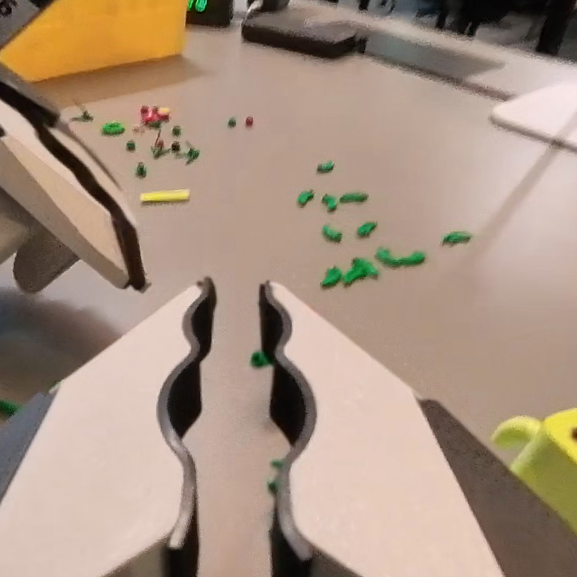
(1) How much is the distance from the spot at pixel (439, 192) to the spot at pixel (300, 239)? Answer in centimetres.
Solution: 12.5
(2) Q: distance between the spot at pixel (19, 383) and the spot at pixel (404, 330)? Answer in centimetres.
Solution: 18.5
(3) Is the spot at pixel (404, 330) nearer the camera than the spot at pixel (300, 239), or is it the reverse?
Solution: spot at pixel (404, 330)
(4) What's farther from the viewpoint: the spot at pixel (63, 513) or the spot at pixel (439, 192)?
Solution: spot at pixel (439, 192)
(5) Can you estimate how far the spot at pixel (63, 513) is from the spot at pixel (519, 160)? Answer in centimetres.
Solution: 47.1
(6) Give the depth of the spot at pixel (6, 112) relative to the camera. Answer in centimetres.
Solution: 20.9
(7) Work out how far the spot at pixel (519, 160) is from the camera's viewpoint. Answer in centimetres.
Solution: 47.2
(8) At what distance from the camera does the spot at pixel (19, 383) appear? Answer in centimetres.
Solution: 23.5
